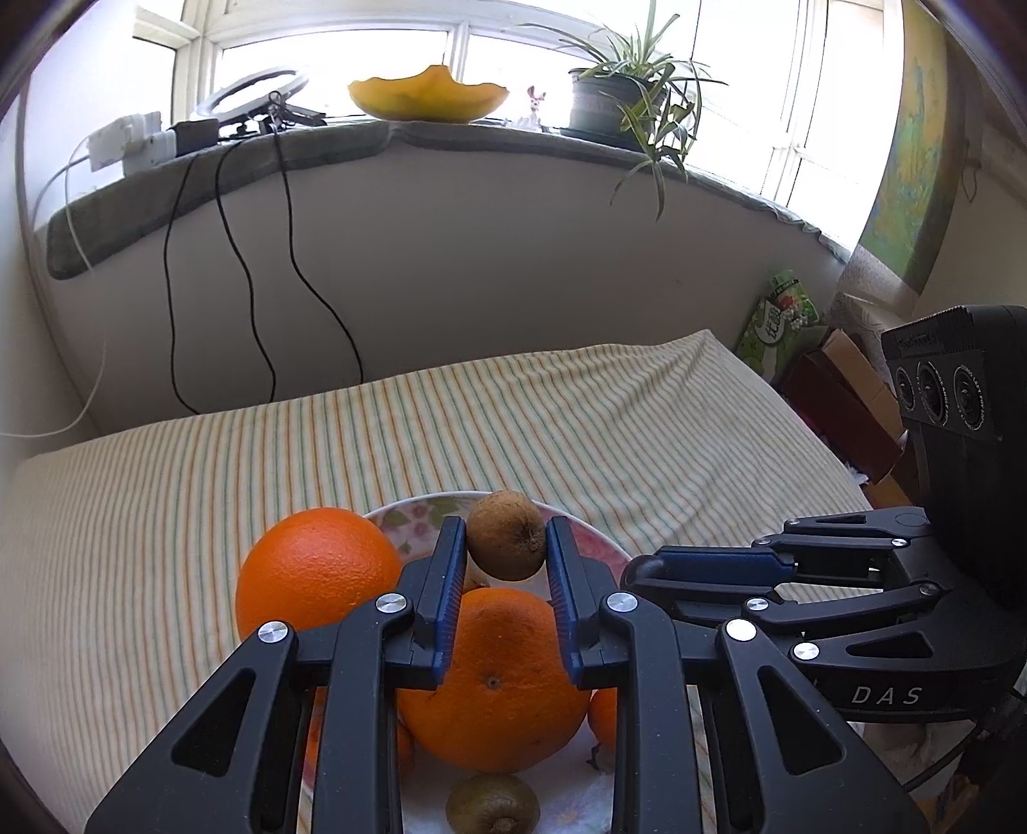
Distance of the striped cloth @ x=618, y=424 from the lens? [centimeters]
29.6 cm, roughly.
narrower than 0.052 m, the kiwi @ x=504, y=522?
Yes
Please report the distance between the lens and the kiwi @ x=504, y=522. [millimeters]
Roughly 109 mm from the viewpoint.
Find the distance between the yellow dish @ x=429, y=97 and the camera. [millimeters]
Looks like 275 mm.
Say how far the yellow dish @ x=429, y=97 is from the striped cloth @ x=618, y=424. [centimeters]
35.3 cm or so.
